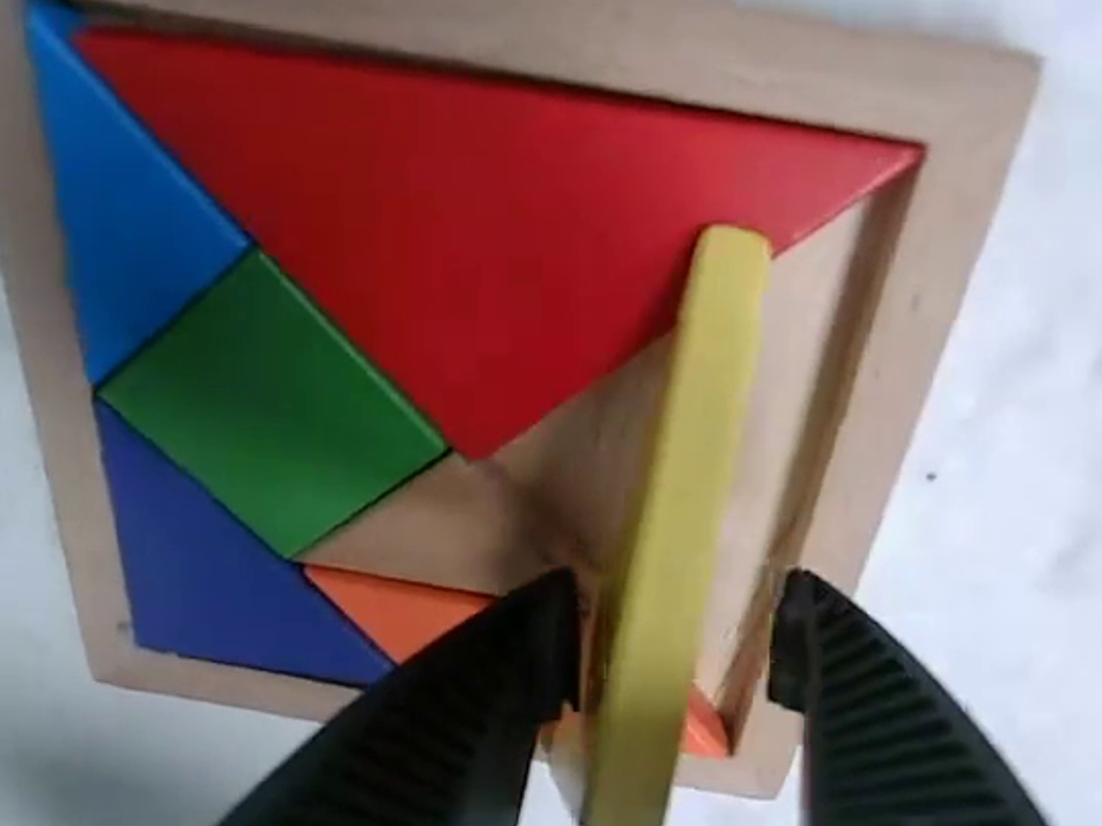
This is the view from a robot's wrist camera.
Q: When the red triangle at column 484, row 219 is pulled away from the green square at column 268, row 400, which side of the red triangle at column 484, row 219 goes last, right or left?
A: left
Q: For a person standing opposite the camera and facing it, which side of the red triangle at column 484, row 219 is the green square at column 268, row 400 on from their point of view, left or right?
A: right
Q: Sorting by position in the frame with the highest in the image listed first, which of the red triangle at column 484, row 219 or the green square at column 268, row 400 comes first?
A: the red triangle
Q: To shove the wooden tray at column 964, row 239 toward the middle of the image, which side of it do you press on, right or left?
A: right
